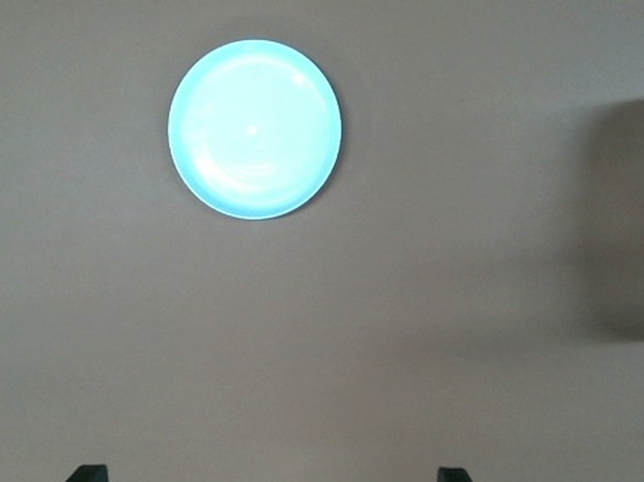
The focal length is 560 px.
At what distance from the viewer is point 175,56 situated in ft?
2.03

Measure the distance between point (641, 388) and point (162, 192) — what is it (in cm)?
58.0

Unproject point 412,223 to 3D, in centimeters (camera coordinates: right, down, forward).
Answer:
(9.9, -1.9, 61.6)

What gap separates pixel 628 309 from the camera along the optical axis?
611mm

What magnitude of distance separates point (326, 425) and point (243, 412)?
0.325 ft

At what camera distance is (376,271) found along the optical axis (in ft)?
2.04

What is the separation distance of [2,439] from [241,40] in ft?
1.83

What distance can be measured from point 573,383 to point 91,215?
579 millimetres

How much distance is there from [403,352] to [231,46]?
380 mm

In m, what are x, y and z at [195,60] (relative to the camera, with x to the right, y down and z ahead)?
(-0.137, -0.194, 0.617)

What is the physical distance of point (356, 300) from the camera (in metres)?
0.62

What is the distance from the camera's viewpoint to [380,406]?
24.84 inches

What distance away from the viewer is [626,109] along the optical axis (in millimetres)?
598

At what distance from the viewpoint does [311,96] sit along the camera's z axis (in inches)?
23.76

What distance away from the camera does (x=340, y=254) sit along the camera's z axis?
0.62 m

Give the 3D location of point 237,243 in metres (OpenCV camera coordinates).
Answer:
(-0.095, 0.003, 0.627)

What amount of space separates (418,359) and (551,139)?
0.906 ft

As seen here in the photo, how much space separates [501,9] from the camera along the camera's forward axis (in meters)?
0.60
